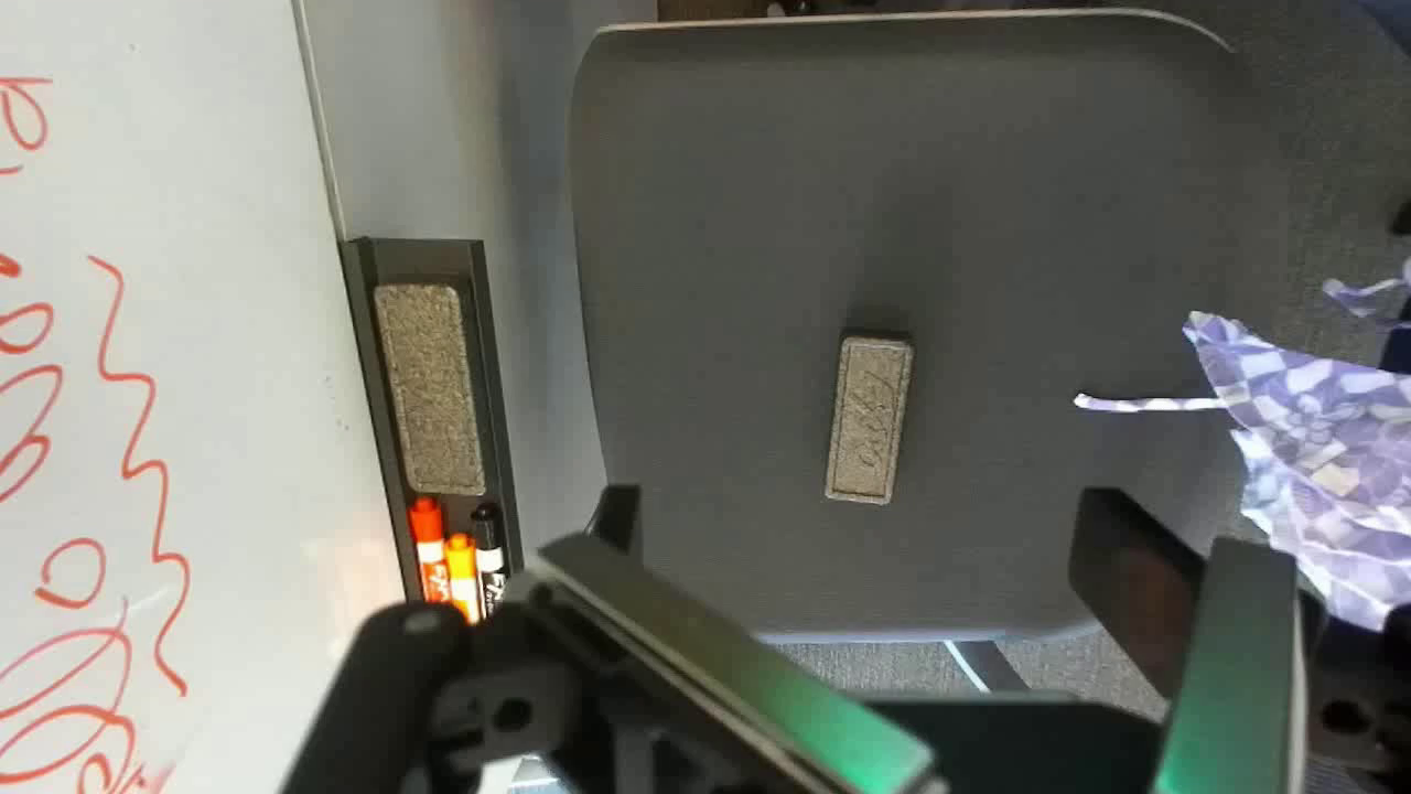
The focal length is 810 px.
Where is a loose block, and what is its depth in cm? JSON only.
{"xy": [869, 421], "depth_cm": 59.1}
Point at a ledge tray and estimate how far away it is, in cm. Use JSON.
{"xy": [424, 257], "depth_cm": 45.9}
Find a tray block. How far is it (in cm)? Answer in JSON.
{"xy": [430, 388], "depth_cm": 46.7}
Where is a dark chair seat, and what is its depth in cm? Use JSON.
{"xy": [717, 221], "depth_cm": 57.5}
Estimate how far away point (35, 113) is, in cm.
27.7
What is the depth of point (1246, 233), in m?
0.519
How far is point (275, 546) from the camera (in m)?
0.387
